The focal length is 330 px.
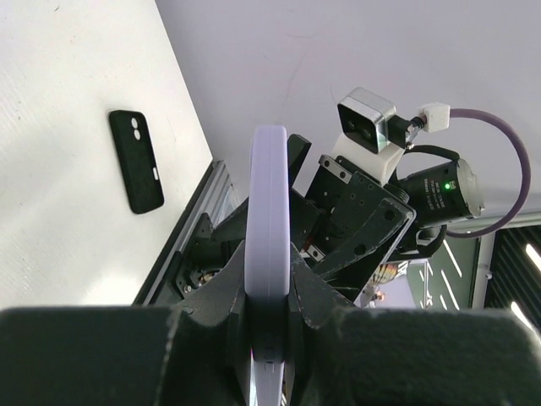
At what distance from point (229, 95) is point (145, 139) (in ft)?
0.99

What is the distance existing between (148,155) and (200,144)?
9.00 inches

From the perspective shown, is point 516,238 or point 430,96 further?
point 516,238

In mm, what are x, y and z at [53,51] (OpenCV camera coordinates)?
(-247, -177, 369)

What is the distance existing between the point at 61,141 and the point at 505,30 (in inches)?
29.98

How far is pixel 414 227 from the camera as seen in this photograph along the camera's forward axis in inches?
14.04

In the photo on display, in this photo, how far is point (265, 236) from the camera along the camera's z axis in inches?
3.76

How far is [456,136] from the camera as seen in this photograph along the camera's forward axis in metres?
0.74

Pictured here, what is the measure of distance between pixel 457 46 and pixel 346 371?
0.78 meters

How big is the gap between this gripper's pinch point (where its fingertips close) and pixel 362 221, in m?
0.15

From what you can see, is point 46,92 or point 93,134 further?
point 93,134

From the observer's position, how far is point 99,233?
403 millimetres

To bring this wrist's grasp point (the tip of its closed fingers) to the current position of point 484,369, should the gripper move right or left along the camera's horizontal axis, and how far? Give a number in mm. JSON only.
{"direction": "right", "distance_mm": 21}

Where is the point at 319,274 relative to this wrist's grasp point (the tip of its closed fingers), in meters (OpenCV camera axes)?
(0.036, 0.031, 0.092)

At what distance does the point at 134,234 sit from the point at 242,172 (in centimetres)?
44.3

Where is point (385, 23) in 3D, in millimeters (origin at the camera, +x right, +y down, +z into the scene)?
(219, -358, 636)

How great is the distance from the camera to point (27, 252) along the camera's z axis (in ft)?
1.01

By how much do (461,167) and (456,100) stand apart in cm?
50.3

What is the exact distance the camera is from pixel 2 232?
0.29m

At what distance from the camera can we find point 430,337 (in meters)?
0.03

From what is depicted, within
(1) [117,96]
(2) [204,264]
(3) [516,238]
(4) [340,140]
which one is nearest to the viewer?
(4) [340,140]

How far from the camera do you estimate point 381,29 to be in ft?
2.11

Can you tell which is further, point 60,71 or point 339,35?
point 339,35

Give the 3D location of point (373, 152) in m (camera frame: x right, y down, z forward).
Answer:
(0.084, -0.046, 0.276)

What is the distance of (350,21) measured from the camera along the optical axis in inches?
25.32

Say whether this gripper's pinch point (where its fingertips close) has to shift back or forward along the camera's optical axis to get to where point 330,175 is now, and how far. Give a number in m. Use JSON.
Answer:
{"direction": "forward", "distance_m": 0.153}

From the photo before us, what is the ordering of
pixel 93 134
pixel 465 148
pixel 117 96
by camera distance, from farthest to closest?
1. pixel 465 148
2. pixel 117 96
3. pixel 93 134
